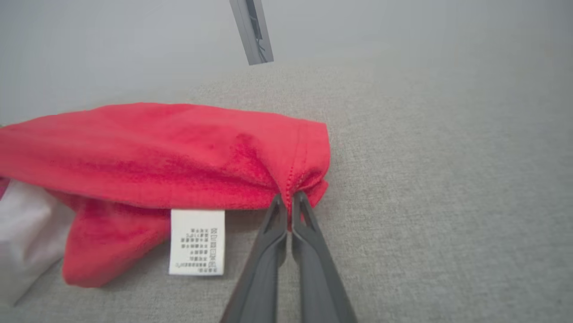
Prompt: Check whether the width of the white care label is under 1 cm.
A) Yes
B) No
Response: B

